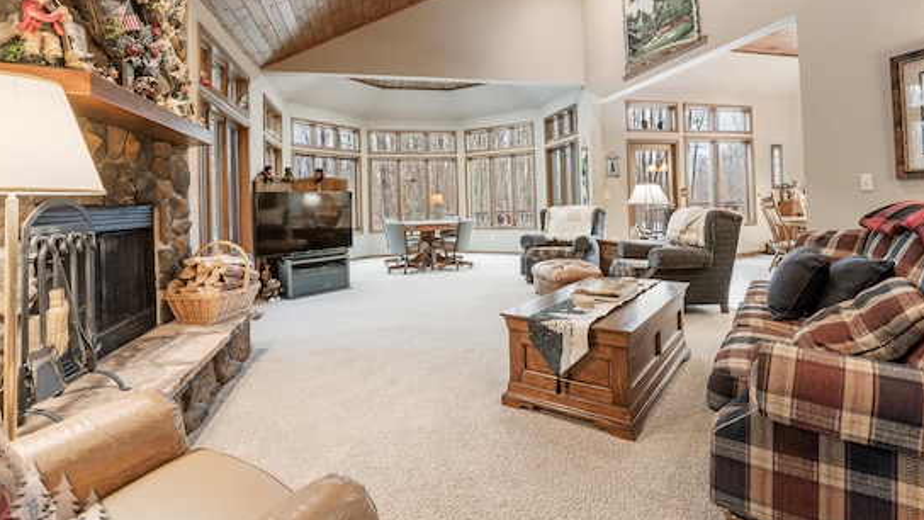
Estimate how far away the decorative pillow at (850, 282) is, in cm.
203.1
